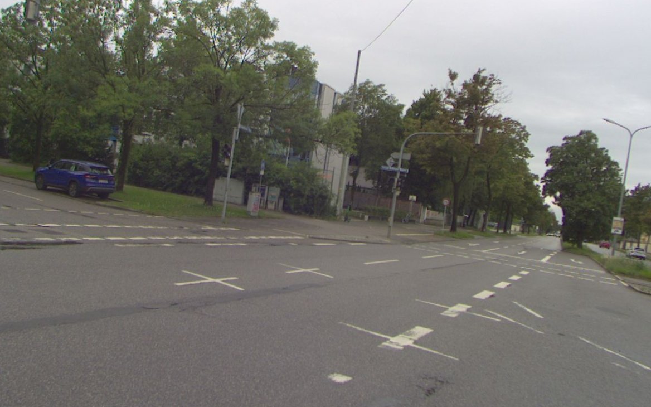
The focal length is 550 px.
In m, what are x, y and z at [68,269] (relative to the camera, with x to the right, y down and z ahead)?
(-3.85, 0.95, 7.93)

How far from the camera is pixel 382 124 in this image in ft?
155

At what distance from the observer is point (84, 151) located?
44695 mm

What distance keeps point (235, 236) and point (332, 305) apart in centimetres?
997

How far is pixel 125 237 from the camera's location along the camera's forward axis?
42.3ft

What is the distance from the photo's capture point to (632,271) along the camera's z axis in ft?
88.7

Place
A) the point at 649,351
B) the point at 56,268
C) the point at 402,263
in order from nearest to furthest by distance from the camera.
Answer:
1. the point at 56,268
2. the point at 649,351
3. the point at 402,263

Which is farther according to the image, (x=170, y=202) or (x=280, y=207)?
(x=280, y=207)

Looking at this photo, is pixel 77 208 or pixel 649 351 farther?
pixel 77 208

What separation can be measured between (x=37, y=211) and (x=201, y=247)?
19.1 feet

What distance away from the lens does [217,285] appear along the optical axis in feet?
27.7

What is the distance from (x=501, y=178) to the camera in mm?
68935

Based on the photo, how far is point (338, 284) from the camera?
34.7 feet

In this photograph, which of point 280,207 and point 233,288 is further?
point 280,207

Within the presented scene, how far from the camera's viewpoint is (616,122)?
43544 mm

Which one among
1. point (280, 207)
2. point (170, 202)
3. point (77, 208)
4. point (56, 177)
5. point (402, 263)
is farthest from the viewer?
point (280, 207)

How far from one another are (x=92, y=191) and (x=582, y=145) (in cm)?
4562

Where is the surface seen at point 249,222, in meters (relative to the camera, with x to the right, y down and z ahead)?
(-3.50, 0.85, 24.85)

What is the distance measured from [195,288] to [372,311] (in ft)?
8.67

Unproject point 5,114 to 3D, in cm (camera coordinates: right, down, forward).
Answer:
(-3144, -840, 5169)

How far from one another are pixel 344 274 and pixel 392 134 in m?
36.9

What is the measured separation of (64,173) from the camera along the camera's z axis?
2498 centimetres

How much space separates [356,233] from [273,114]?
7.64m
